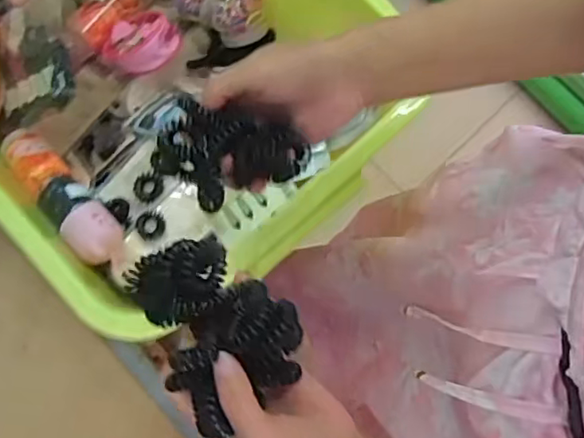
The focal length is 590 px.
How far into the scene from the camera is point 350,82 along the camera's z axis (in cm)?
37.8

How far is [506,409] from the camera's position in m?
0.351

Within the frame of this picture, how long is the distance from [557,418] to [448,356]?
15.9 cm

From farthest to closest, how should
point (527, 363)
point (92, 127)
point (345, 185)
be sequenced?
point (92, 127)
point (345, 185)
point (527, 363)

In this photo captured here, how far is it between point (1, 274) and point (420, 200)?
382mm

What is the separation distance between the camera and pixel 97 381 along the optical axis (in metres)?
0.471

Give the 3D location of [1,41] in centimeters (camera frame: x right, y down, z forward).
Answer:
(-37.3, -22.8, 71.1)

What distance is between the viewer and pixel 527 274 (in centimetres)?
37.3

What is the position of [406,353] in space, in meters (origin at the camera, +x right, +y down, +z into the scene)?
(0.111, 0.133, 0.598)

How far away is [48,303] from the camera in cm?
48.2

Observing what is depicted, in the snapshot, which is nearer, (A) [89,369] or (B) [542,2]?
(B) [542,2]

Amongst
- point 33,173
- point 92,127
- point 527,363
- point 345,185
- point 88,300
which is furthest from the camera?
point 92,127

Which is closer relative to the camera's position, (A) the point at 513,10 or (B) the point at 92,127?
(A) the point at 513,10

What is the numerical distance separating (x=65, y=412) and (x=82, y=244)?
0.168 meters

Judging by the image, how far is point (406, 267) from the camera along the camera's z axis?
20.46 inches

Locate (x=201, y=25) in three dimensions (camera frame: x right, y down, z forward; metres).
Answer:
(-0.115, -0.242, 0.725)

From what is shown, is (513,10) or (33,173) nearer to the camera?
(513,10)

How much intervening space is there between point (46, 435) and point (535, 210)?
0.406 metres

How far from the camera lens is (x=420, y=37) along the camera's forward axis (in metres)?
0.372

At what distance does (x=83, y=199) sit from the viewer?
573 millimetres

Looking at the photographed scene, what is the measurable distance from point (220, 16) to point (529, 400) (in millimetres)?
502

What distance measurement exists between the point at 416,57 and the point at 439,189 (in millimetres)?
180

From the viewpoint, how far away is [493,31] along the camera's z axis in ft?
1.218
